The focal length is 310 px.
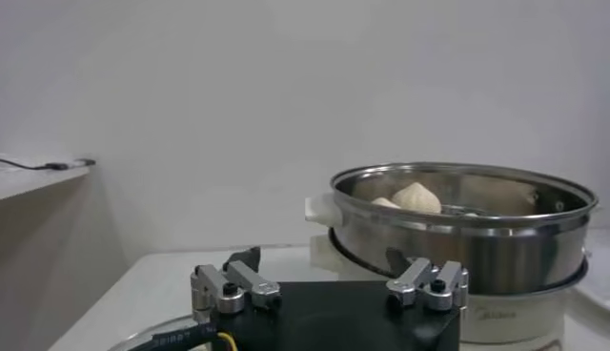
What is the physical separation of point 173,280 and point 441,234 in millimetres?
523

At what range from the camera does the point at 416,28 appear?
2.142 feet

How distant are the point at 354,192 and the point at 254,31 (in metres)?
0.399

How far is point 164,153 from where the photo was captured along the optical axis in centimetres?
68.1

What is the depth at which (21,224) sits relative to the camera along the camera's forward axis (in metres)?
0.695

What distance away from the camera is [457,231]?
0.274m

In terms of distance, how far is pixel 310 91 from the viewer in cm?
67.0

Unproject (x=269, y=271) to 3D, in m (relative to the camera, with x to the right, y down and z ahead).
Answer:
(-0.078, 0.187, 0.633)

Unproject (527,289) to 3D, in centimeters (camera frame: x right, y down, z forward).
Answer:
(19.9, 10.0, 28.1)

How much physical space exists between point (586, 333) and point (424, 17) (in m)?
0.611

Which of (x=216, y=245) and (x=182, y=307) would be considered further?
(x=216, y=245)

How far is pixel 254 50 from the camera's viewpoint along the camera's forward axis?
0.645m

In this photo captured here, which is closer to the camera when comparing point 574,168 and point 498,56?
point 498,56

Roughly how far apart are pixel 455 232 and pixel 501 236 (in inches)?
1.51

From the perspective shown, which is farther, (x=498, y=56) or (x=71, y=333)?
(x=498, y=56)

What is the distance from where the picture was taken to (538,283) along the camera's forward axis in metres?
0.282

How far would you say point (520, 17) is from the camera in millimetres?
661
